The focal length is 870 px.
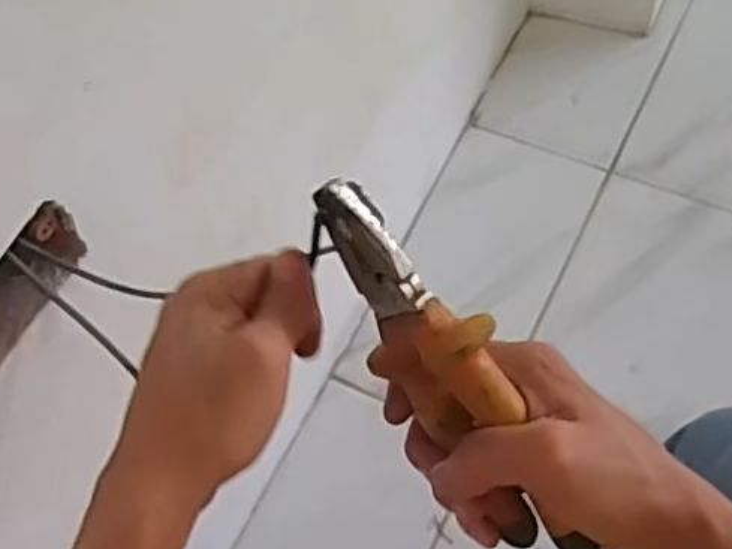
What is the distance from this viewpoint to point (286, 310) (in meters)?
0.376

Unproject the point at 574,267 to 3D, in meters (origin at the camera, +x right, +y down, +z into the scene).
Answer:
(0.247, -0.009, 1.034)

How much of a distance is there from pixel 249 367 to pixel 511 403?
4.29 inches

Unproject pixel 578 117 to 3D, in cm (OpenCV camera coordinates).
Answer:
(29.0, -21.4, 118.9)

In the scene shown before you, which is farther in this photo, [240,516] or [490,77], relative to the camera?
[490,77]

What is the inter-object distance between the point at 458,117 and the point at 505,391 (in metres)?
0.839

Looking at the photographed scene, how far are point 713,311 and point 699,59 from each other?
16.30 inches

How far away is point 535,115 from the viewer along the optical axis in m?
1.191

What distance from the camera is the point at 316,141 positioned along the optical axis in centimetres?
73.4

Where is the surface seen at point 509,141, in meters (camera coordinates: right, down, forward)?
(0.193, -0.179, 1.167)

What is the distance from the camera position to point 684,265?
3.364 ft

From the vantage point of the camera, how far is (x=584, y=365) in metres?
0.988

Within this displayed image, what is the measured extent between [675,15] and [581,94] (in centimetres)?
20.4

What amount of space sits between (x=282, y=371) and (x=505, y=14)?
1012mm

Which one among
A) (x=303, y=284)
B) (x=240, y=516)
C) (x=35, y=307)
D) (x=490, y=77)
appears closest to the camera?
(x=303, y=284)

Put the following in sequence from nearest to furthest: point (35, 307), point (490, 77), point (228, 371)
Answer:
point (228, 371) < point (35, 307) < point (490, 77)

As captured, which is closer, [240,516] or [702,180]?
[240,516]

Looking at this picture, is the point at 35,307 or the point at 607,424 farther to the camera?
the point at 35,307

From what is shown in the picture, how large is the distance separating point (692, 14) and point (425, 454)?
106.8 centimetres

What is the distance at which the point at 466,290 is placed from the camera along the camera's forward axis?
1.038 m

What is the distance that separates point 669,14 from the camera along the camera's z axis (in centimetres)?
126.6

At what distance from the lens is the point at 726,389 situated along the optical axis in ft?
3.130

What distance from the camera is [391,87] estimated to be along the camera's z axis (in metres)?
0.847
